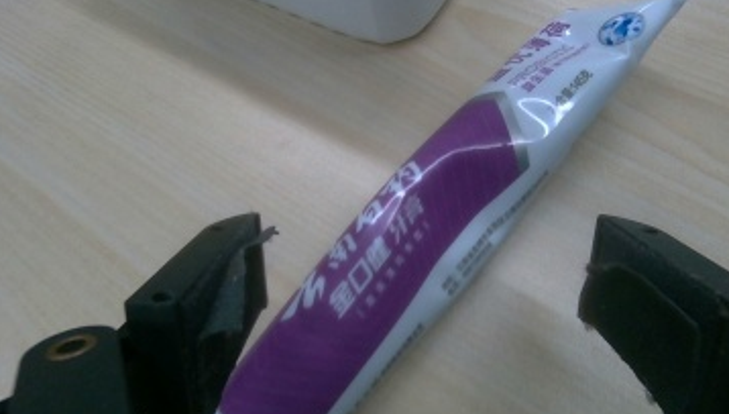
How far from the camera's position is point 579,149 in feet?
0.484

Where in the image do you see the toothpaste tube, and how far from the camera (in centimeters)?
(432, 229), 11.8 centimeters

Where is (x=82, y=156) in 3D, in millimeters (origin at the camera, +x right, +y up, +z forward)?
(-108, 20, 173)

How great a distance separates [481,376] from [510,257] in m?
0.037

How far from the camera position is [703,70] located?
0.500 feet

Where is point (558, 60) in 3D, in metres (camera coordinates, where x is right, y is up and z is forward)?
(0.060, 0.045, 0.133)

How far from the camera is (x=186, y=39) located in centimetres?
18.7

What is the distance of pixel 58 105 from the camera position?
18.4cm

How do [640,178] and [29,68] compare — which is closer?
[640,178]

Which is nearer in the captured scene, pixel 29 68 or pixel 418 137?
pixel 418 137

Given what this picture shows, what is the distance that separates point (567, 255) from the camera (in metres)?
0.136

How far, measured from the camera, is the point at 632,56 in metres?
0.129

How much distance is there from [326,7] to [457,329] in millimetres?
123

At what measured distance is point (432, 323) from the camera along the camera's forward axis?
0.410 ft

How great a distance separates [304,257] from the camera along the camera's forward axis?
0.482ft

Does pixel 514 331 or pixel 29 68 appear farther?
pixel 29 68

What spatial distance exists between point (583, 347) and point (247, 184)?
12.1 centimetres

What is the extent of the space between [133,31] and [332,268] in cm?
15.1
